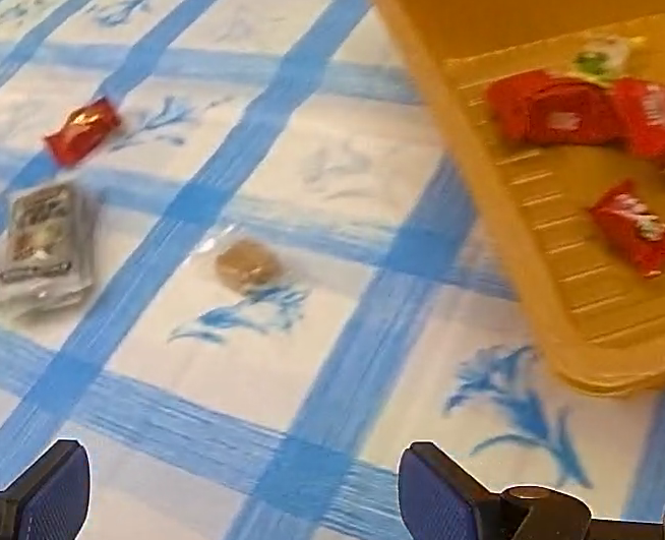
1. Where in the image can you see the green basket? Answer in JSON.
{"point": null}
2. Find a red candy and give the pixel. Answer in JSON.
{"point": [84, 131]}
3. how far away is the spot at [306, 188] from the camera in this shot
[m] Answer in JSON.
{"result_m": 0.362}
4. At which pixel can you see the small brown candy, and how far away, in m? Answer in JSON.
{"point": [247, 265], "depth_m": 0.322}
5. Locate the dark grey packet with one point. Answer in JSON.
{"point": [46, 243]}
